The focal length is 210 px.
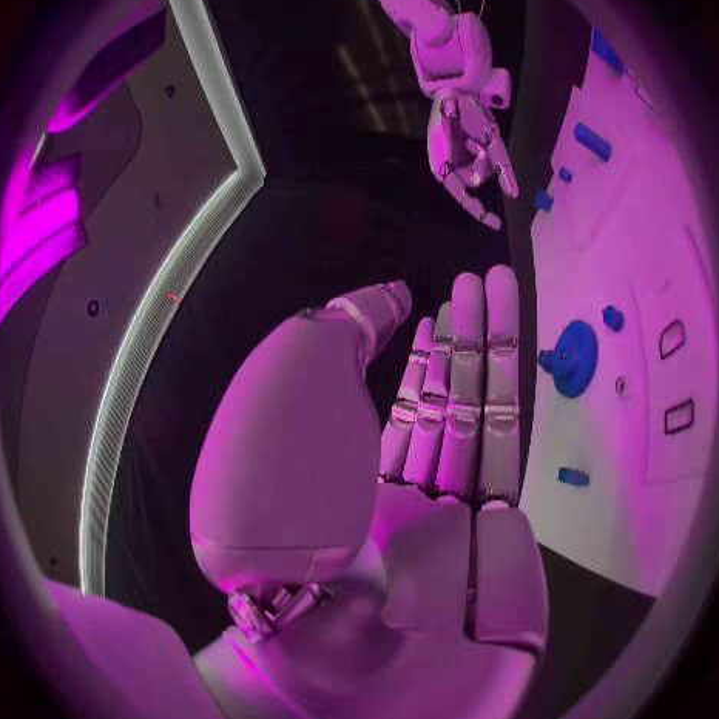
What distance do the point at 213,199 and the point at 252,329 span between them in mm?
777

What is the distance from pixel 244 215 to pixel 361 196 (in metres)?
0.707

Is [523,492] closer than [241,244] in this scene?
Yes

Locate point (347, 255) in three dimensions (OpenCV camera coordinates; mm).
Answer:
(-49, -351, 834)

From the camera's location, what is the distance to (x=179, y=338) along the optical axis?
29.70 inches

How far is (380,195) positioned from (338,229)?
0.284 m

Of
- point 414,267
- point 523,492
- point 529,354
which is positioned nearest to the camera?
point 523,492

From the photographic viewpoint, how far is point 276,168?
1.194 meters

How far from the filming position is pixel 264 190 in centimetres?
111.0

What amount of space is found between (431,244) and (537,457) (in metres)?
0.797

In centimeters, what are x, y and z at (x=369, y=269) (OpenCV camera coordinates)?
(3.9, -28.7, 79.7)

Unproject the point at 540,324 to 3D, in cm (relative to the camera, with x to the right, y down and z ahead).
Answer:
(25.4, -3.9, 22.4)

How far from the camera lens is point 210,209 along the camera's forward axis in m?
0.884

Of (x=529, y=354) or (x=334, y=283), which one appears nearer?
(x=529, y=354)

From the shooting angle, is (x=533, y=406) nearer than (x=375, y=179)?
Yes

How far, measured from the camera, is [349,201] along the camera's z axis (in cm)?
95.3

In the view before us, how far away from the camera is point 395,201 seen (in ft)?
2.991

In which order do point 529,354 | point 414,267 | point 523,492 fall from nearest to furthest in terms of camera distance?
1. point 523,492
2. point 529,354
3. point 414,267

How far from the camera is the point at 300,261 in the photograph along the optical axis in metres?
0.851

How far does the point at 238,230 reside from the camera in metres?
0.979

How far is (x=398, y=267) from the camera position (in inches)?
30.86

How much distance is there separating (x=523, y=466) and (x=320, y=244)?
0.934m

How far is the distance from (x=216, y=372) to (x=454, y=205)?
121.7 cm
